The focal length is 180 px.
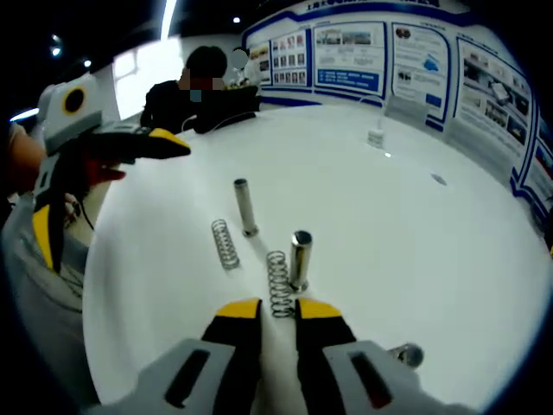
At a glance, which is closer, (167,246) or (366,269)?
(366,269)

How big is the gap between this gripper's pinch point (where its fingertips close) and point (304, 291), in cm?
1.6

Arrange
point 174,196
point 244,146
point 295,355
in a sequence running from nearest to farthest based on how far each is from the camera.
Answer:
point 295,355 < point 174,196 < point 244,146

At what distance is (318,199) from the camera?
0.702 feet

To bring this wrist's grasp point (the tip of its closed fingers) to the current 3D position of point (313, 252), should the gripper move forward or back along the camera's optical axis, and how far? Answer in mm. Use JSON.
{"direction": "forward", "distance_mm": 32}

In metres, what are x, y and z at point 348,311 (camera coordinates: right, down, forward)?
(0.051, 0.073, 0.113)

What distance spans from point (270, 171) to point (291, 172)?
3.1 centimetres

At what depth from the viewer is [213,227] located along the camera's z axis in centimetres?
17.5

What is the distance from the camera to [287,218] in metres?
0.191

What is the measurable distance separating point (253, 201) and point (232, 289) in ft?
0.366

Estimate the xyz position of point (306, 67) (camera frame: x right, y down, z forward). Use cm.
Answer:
(42.7, -233.2, 216.6)

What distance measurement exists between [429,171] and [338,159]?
21.5cm

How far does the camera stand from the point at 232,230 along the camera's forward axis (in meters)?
0.181

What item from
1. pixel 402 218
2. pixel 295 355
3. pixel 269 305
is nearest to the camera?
pixel 295 355

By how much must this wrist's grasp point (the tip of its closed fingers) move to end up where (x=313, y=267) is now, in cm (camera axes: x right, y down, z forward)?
(2.4, -1.6, 2.0)

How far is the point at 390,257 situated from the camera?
14.6 centimetres

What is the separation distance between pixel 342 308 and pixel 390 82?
2.306 metres

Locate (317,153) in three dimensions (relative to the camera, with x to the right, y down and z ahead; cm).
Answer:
(7.1, -11.2, 31.9)

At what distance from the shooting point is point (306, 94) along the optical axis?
251.5 cm

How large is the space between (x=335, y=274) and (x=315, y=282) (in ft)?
0.061

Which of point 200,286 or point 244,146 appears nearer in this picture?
point 200,286

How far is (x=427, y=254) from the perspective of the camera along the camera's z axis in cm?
14.1

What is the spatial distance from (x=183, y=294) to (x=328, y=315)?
0.382 feet

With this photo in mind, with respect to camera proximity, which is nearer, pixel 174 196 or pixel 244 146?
pixel 174 196

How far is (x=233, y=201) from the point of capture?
21.8cm

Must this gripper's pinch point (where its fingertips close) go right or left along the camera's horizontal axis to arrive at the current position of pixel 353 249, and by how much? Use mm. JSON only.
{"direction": "right", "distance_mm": 65}

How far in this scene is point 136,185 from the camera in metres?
0.275
